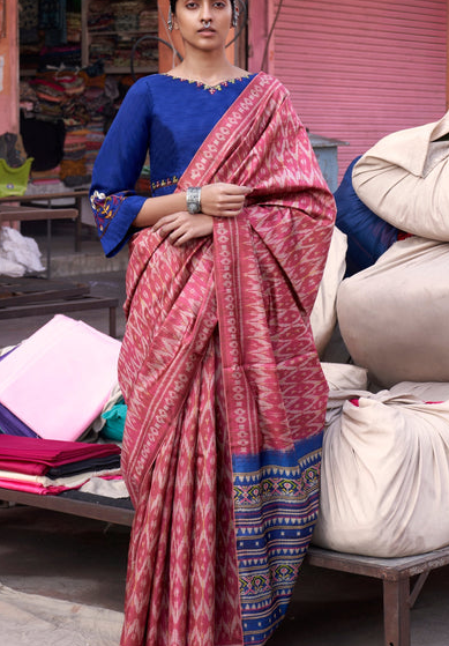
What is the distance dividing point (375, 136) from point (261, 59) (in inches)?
81.5

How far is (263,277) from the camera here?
3.06 metres

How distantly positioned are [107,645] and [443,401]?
116 centimetres

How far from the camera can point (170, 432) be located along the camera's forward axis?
298cm

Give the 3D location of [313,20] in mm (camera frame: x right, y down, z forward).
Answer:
(889, -3024, 12279)

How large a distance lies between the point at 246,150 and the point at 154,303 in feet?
1.46

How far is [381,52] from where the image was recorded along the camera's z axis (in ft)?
43.6

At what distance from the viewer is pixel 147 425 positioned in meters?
3.04

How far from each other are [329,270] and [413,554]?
148cm

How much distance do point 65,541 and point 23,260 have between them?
558 centimetres

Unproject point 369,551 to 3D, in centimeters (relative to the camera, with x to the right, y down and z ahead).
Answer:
(36, 56, 304)

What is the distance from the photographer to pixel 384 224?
4.38 metres

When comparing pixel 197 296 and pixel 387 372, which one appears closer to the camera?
pixel 197 296

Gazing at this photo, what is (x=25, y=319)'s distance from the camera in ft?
29.0

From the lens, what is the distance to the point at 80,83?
11.9m

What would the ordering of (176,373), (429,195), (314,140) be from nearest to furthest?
(176,373) → (429,195) → (314,140)

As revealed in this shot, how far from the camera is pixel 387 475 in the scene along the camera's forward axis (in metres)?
3.04

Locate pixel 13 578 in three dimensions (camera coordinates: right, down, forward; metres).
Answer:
(-0.67, 0.81, 3.93)

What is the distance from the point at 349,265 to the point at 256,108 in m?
1.51

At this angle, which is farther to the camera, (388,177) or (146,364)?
(388,177)

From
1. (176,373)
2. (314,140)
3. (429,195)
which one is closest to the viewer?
(176,373)

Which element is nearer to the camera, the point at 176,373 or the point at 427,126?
the point at 176,373

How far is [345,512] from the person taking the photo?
3.07m
